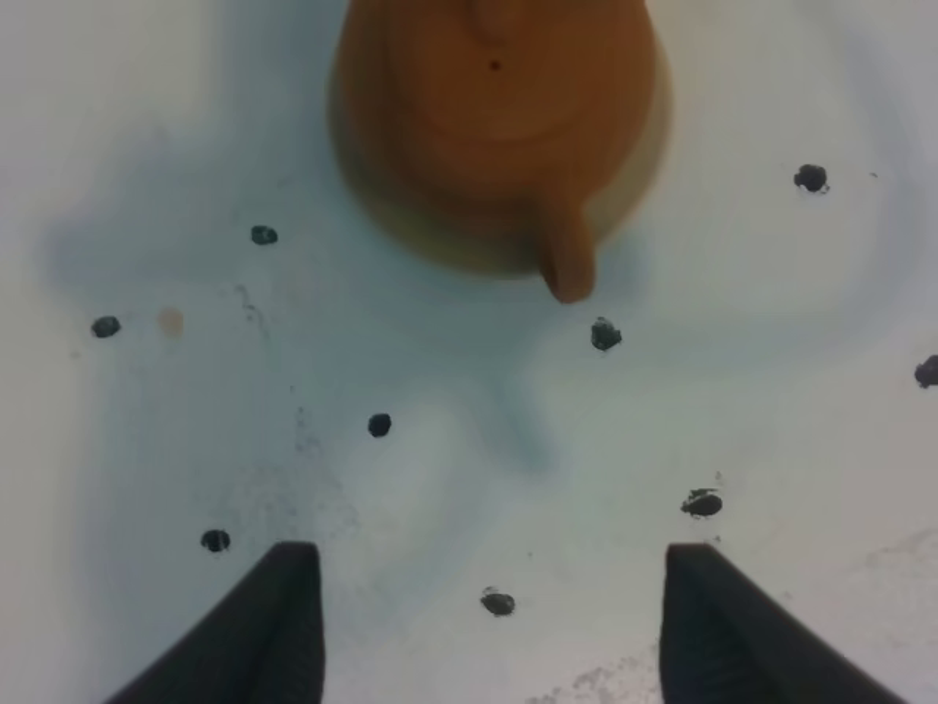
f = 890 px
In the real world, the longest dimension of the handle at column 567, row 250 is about 3.1 cm.
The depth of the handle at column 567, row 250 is 23.8 cm.
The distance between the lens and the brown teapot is 22.4 cm.
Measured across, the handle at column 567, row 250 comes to 1.5 cm.
